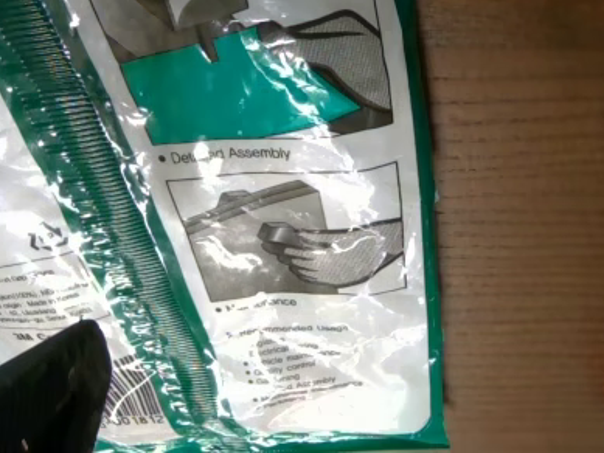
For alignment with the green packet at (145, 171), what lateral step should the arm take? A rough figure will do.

4 centimetres to the left.

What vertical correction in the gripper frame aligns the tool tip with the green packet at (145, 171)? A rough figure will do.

3 centimetres up.

